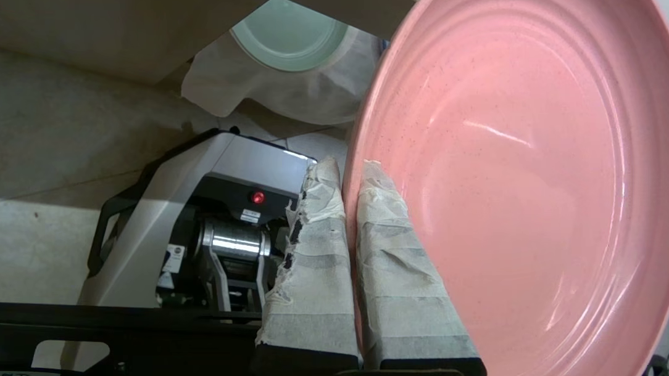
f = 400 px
The depth at point column 7, row 155 is 81cm.
The depth at point column 461, row 238 is 17cm.
The depth at point column 447, row 238 is 17cm.
The depth at point column 23, row 201 is 83cm.
The depth at point column 491, row 124 is 17cm.
